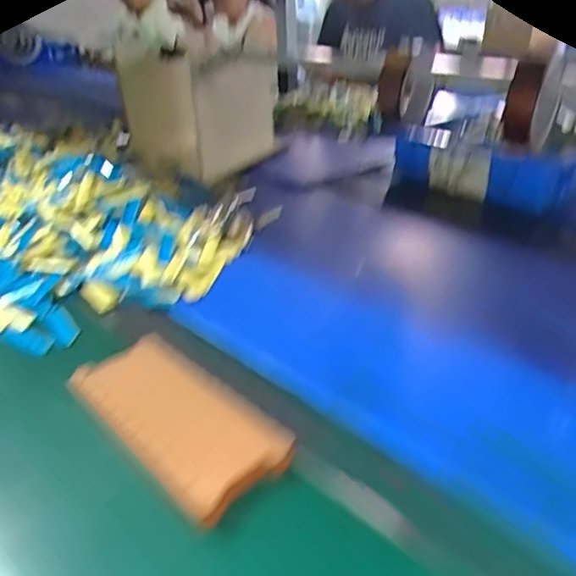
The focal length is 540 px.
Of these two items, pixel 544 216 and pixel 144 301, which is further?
pixel 544 216

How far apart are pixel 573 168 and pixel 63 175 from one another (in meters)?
0.761

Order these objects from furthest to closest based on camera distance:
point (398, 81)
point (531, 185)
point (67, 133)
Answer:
point (67, 133) → point (531, 185) → point (398, 81)

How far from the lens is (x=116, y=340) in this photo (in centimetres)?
55.1

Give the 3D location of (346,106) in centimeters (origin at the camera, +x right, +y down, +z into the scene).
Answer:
(14.8, -46.3, 138.1)

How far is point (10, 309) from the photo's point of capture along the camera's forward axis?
0.600m

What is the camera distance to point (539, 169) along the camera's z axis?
76.4 cm

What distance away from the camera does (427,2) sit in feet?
5.987

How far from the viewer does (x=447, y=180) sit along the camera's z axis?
0.868 metres

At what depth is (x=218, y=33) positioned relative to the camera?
2657 millimetres

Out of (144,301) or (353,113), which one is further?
(353,113)

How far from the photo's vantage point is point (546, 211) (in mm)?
780

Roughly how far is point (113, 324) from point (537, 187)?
0.604 m

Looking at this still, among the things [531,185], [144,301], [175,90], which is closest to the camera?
[144,301]

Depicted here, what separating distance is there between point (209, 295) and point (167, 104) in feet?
1.550

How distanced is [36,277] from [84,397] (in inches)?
8.94

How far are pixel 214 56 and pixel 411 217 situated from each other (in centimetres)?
41.7

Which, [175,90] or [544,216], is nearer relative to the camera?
[544,216]

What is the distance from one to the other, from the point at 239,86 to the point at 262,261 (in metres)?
0.446

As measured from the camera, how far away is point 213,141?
3.022 ft

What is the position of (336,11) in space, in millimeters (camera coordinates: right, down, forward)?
(187, -1059, 2074)

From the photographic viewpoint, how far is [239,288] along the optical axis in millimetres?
618

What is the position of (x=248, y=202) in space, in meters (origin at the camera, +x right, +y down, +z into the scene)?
(-0.061, -0.132, 0.842)
